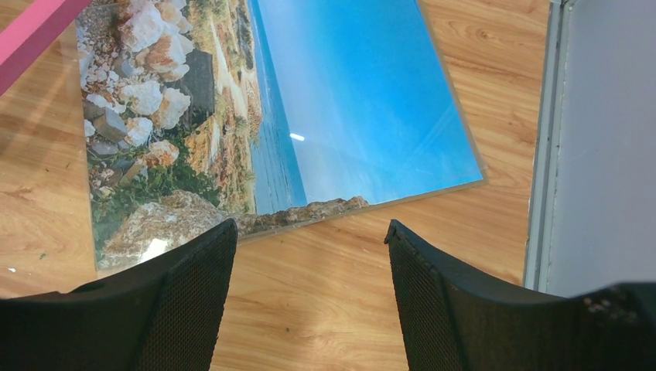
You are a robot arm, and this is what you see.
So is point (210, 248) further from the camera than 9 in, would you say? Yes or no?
No

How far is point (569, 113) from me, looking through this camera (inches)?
Its depth is about 17.3 in.

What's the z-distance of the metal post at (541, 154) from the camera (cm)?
The metal post at (541, 154) sits about 40.8 cm away.

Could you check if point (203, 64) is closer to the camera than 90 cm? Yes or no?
Yes

